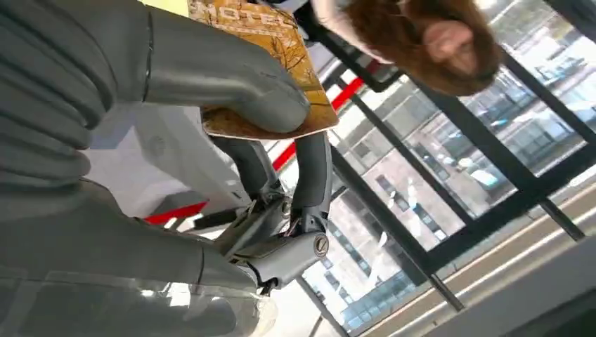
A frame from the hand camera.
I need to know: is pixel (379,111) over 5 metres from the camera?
Nope.

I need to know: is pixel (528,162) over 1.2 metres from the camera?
Yep.

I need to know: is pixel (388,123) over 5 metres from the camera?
Nope.

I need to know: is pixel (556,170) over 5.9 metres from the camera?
Nope.

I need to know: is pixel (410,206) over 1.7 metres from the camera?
Yep.

